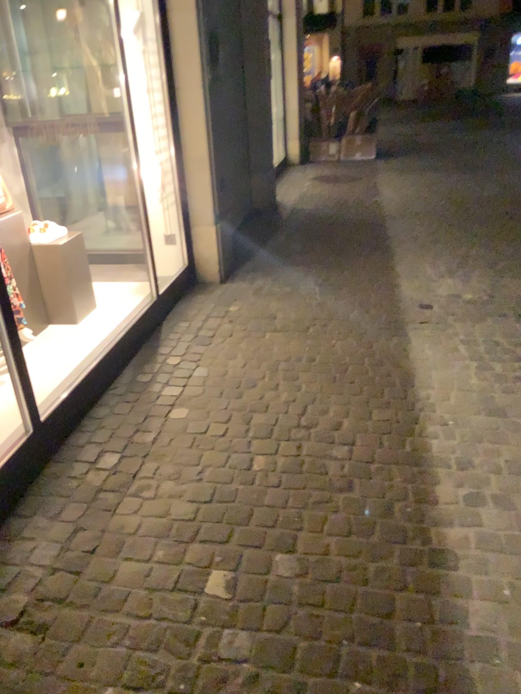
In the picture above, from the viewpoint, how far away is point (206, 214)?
13.3 feet

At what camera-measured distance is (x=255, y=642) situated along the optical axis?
60.6 inches

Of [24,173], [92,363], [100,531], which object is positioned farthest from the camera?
[24,173]

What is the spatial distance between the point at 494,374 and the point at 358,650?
5.64 ft

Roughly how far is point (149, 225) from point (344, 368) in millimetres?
1483

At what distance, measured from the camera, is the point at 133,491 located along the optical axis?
2.13 m

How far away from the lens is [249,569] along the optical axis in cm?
177

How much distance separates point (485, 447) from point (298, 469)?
0.76 m

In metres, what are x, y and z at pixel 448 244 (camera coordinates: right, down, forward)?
(1.57, -0.80, 4.78)

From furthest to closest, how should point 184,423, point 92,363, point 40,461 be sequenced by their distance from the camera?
point 92,363, point 184,423, point 40,461

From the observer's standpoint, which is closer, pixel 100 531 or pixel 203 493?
pixel 100 531

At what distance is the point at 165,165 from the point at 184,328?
52.5 inches

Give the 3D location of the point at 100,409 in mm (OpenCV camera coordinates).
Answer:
(-728, 321, 2631)

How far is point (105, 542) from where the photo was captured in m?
1.90

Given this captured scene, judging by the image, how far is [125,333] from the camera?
321 cm

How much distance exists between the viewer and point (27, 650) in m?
1.55

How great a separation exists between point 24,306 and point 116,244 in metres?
1.66

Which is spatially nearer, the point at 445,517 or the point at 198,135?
the point at 445,517

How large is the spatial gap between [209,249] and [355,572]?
2.83 meters

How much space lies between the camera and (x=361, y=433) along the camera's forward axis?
2416 mm

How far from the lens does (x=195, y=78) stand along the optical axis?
3.73 metres

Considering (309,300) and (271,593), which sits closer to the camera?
(271,593)

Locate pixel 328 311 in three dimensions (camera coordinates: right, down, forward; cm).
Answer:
(44, -18, 364)
